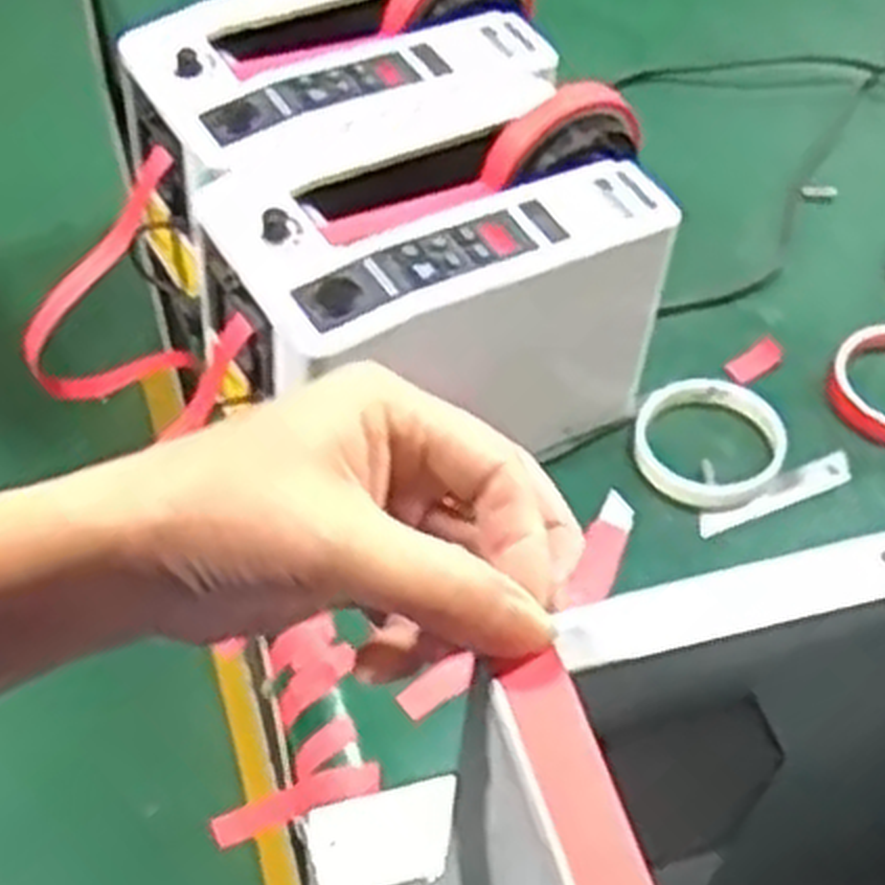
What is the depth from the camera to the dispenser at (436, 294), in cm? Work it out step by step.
Opposite edges: (195, 221), (680, 221)
True size across the line of sight ≈ 26.2 cm
Size in pixels = 680 - 195 = 485 px
Focal length ≈ 1280 px
Depth = focal length · true size / size in pixels = 1280 · 26.2 / 485 = 69.1 cm
